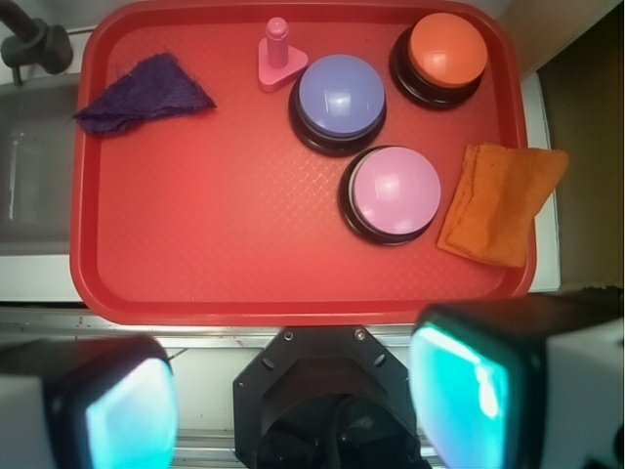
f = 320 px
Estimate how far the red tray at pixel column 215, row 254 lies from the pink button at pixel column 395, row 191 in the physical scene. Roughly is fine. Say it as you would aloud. one hundred sixty-one millimetres
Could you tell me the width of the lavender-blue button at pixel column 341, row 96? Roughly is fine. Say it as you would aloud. seventy-two millimetres
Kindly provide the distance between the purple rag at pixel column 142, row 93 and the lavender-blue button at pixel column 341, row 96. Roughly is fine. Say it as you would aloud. one hundred seventy-five millimetres
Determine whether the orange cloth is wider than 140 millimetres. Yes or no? no
